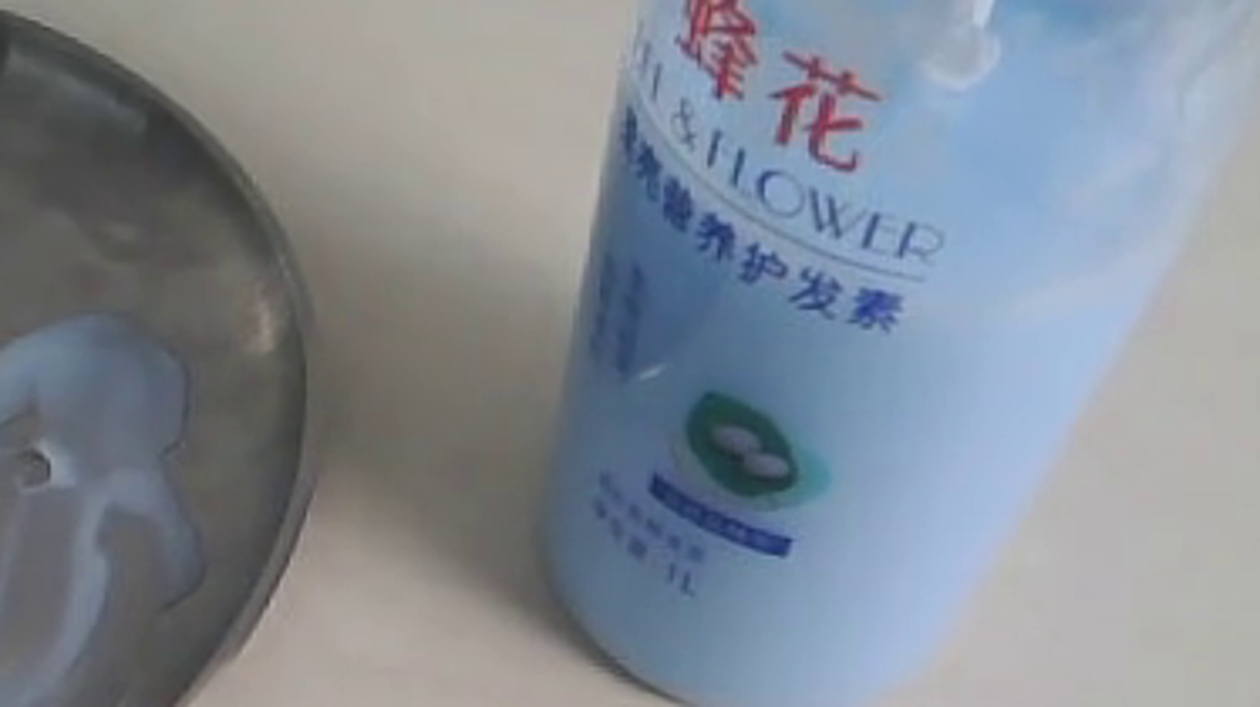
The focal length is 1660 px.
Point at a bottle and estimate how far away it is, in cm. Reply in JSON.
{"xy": [887, 328], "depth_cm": 23.2}
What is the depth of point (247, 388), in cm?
36.4
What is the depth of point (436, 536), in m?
0.350
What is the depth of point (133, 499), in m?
0.347
